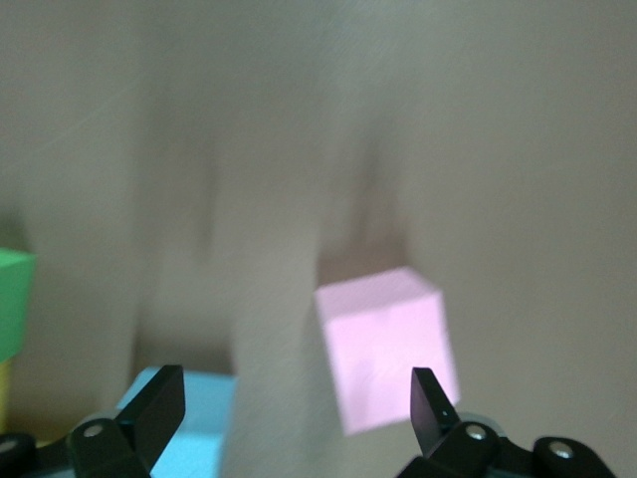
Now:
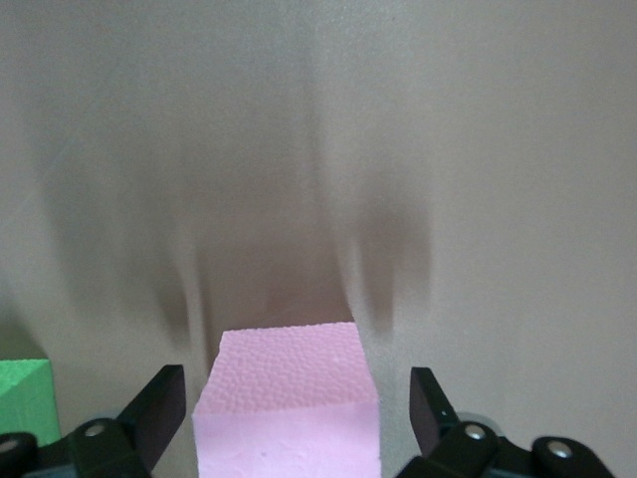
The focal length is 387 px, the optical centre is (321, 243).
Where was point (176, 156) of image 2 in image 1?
[167, 140]
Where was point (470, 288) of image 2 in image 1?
[348, 281]
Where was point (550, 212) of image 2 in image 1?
[412, 242]
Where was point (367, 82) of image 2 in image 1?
[307, 125]
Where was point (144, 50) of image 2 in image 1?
[165, 66]
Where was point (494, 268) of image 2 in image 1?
[367, 271]
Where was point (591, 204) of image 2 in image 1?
[440, 244]
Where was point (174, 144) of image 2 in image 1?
[168, 131]
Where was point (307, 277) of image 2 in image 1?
[236, 245]
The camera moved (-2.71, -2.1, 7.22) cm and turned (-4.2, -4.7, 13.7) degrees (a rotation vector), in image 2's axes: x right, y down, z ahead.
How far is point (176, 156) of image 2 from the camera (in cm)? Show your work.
In image 1: (167, 140)
Lens distortion: small
Corrected for the turn = (167, 140) rotated by (4.2, 4.7, -13.7) degrees = (177, 149)
Shift in y = 149 - 156 = -7 px, too small to triangulate
Depth by eye: about 15.6 cm
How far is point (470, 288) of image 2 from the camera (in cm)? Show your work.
In image 1: (348, 281)
Lens distortion: small
Corrected for the turn = (348, 281) rotated by (4.2, 4.7, -13.7) degrees = (385, 242)
Shift in x = 385 - 470 = -85 px
Pixels from centre = 385 - 321 = 64 px
Depth = (focal length * move right - pixels from centre * move ahead) / shift = (387 * (-2.71) - 64 * 7.22) / (-85) = (-1048.77 - 462.08) / (-85) = -1510.85 / (-85) = 17.8 cm
